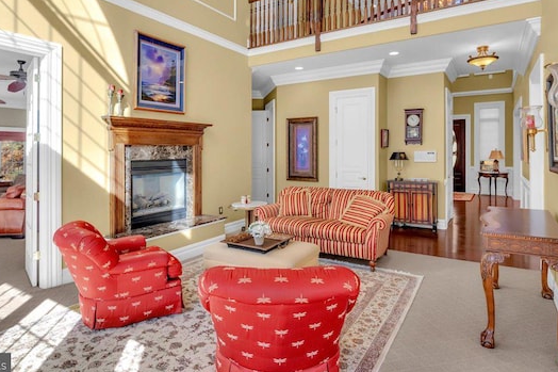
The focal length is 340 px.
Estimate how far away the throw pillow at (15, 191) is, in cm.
584.4
